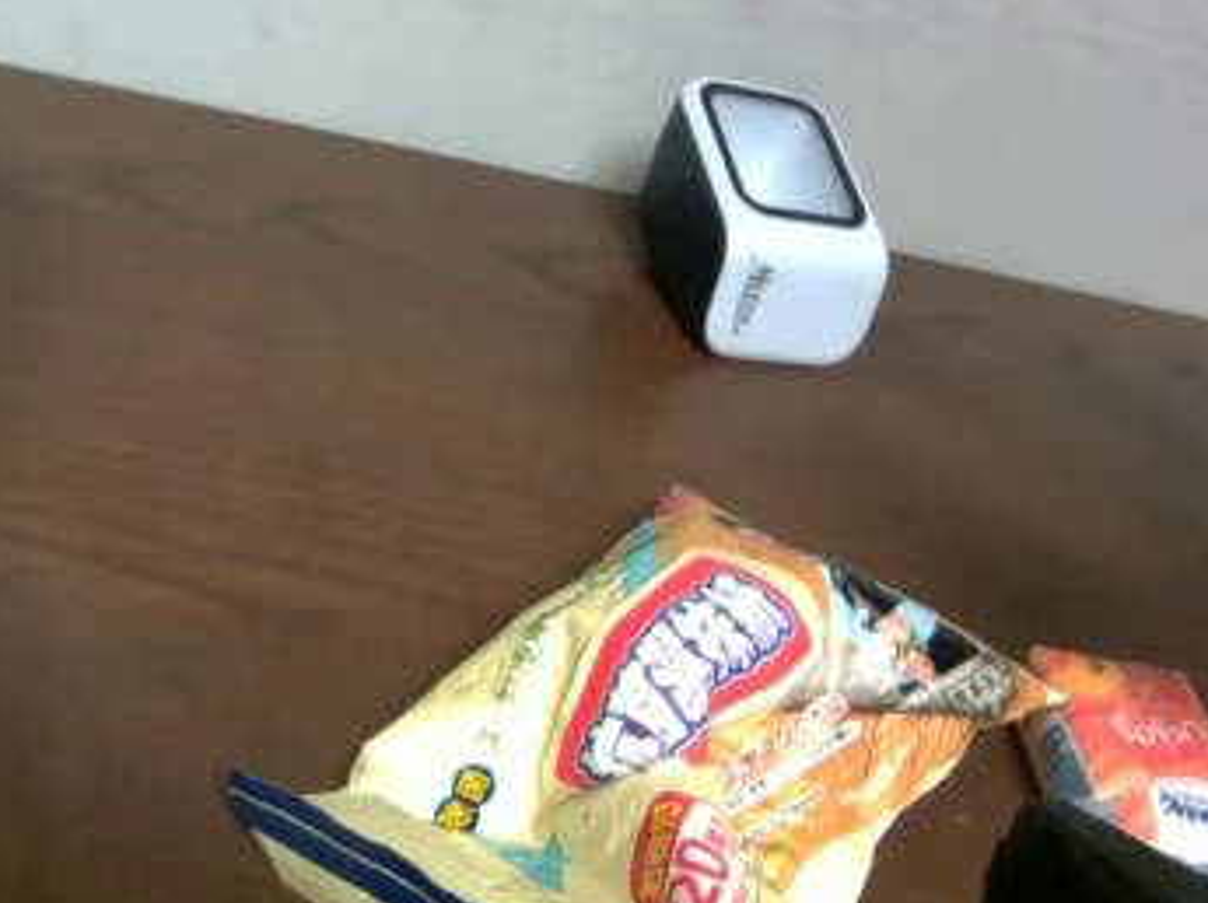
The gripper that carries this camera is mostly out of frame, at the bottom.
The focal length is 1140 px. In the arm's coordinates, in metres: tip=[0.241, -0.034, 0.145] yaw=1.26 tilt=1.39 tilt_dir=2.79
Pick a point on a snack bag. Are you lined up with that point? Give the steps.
Snack bag: at (589, 838)
Spot straight below the gripper: below the image
Gap right in the image ≈ 0.070 m
Gap up in the image ≈ 0.097 m
Image right, in the arm's axes = (cos(yaw), sin(yaw)) = (cos(1.26), sin(1.26)) = (0.306, 0.952)
Image up, in the arm's axes = (-sin(yaw), cos(yaw)) = (-0.952, 0.306)
Move = gap right × image right + gap up × image up = 0.070 × (0.306, 0.952) + 0.097 × (-0.952, 0.306) = (-0.071, 0.096) m
Goal = tip + move = (0.241, -0.034) + (-0.071, 0.096) = (0.170, 0.062) m
Distance to move = √((-0.071)² + 0.096²) = 0.119 m
Lined up (within 0.02 m)? 0.119 ≥ 0.02, so no
